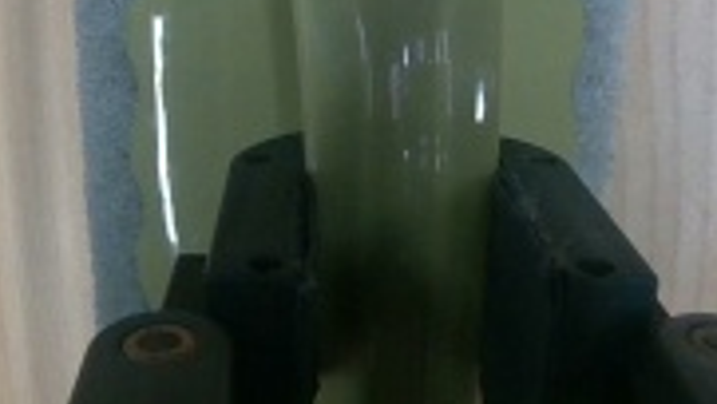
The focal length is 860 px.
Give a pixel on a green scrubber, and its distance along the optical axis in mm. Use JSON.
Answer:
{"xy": [366, 41], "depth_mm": 95}

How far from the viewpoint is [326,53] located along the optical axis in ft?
0.31

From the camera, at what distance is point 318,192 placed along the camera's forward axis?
0.10 m

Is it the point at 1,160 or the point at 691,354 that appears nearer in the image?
the point at 691,354

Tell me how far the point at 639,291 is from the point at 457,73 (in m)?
0.03

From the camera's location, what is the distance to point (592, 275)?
0.08m

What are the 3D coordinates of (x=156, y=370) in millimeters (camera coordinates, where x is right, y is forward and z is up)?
(-16, 69, -14)

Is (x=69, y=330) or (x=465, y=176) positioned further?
(x=69, y=330)

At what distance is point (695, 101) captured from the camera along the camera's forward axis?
186 mm

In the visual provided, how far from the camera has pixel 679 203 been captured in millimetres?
192

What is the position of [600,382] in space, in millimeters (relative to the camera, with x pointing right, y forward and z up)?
(22, 80, -16)

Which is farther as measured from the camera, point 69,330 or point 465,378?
point 69,330

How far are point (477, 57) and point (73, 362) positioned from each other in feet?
0.59

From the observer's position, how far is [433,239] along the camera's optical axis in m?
0.10

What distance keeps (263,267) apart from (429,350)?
2.8cm

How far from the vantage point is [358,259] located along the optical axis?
98 millimetres

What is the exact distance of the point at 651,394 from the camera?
0.242 ft
